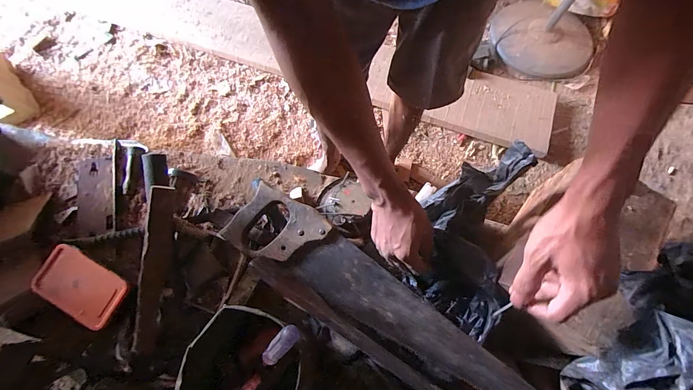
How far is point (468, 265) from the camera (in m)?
0.411
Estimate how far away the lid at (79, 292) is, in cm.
50.8
